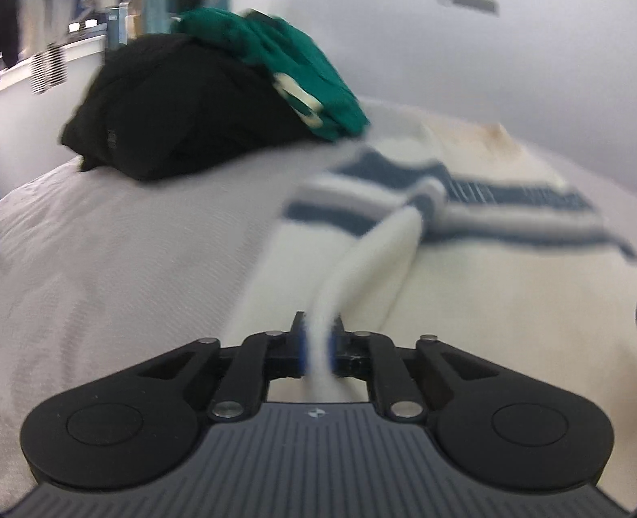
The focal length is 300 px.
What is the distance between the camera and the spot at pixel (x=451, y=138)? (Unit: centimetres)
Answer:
46.5 centimetres.
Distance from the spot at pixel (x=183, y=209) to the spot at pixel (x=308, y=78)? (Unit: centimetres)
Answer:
28.7 centimetres.
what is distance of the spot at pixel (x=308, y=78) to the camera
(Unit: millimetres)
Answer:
426 millimetres.
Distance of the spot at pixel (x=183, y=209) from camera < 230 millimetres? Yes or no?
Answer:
No.
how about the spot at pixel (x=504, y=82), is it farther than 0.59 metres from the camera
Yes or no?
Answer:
Yes.
